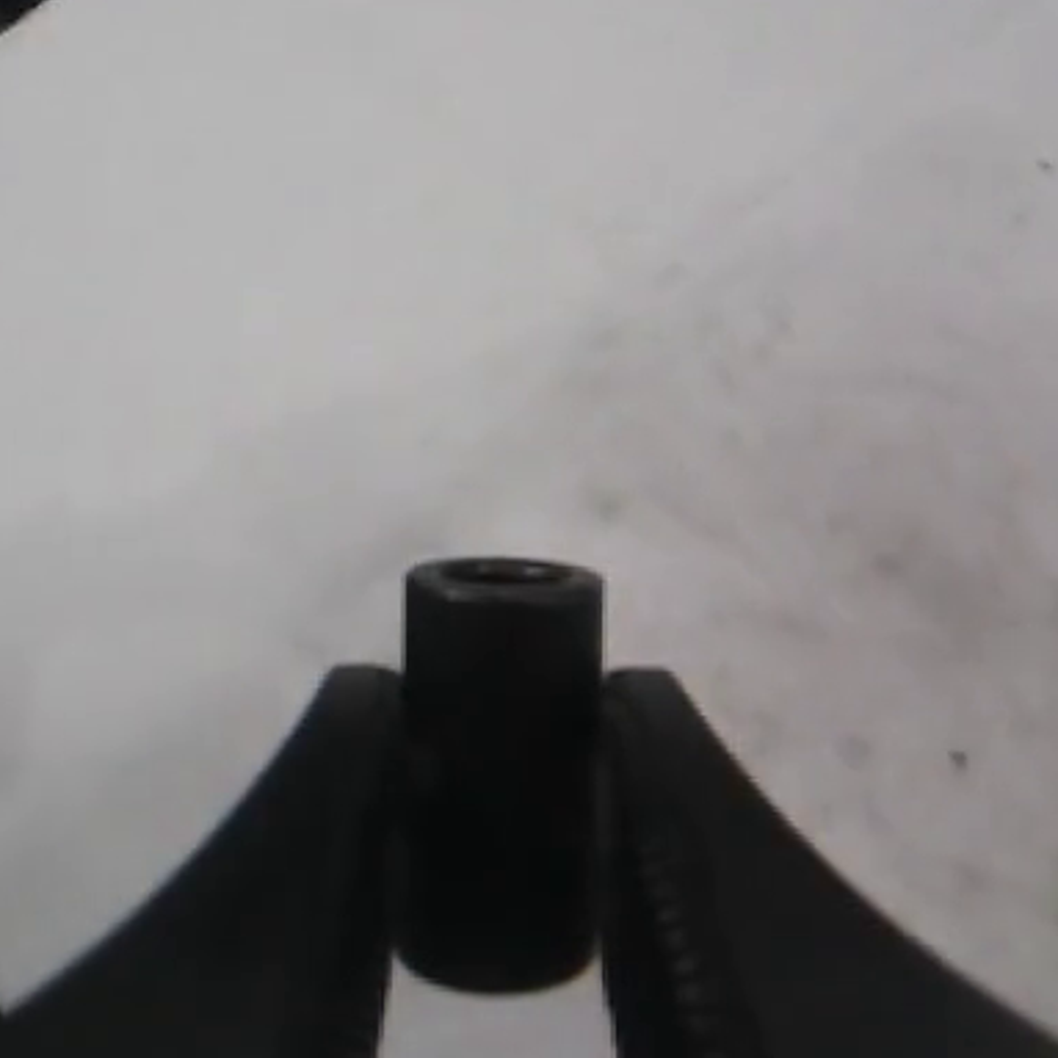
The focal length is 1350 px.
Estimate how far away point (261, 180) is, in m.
0.574
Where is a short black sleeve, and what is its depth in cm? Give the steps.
Position in the image: (501, 714)
Edge pixels: (502, 559), (502, 993)
Size in pixels = 993 - 559 = 434 px
Physical size ~ 3.4 cm
Distance = focal length * physical size / size in pixels = 1350 * 3.4 / 434 = 10.6 cm
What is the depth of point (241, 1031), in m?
0.065
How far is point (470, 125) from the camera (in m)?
0.546
